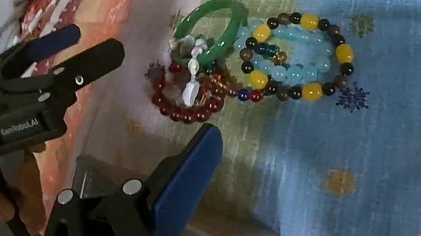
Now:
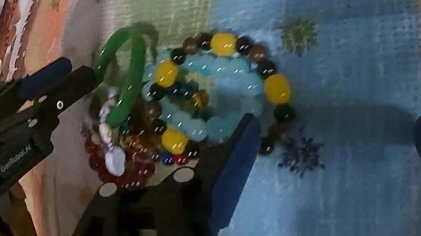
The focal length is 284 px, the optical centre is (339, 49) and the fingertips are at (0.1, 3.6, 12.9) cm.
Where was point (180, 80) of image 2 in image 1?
[266, 42]
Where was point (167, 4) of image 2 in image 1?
out of view
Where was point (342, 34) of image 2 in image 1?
[389, 27]
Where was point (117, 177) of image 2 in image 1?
[182, 110]
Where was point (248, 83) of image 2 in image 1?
[324, 48]
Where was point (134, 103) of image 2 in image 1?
[223, 52]
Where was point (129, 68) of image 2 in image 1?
[228, 26]
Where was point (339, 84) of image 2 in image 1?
[383, 56]
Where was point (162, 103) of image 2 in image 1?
[253, 51]
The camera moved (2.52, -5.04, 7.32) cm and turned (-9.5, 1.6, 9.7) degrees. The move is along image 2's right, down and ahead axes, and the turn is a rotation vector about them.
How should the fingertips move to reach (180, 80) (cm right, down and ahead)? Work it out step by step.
Same point in image 1: (266, 42)
Lens distortion: too large to triangulate
Estimated depth ~ 14.6 cm
Right of the camera ~ -9.3 cm
Down from the camera ~ 1.8 cm
From the fingertips = (right, down, depth) - fingertips = (-9.3, 1.8, 14.6) - (0.1, 3.6, 12.9) = (-9.4, -1.8, 1.7) cm
Would the fingertips close on that exact spot? no
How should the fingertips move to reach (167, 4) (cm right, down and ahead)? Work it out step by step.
Same point in image 1: out of view, so can't triangulate
Estimated depth ~ 16.7 cm
Right of the camera ~ -11.8 cm
Down from the camera ~ -3.1 cm
From the fingertips = (right, down, depth) - fingertips = (-11.8, -3.1, 16.7) - (0.1, 3.6, 12.9) = (-11.9, -6.7, 3.8) cm
Would the fingertips close on that exact spot? no
